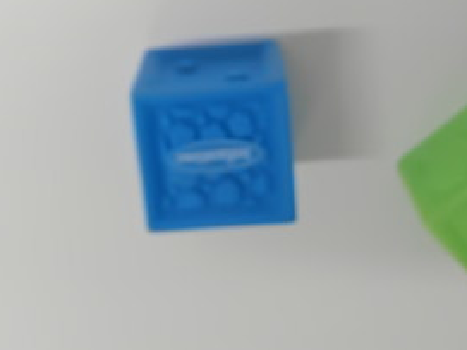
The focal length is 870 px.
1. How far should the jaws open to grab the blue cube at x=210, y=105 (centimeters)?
It's about 5 centimeters across.
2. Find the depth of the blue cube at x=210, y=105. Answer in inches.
It's about 12 inches away.
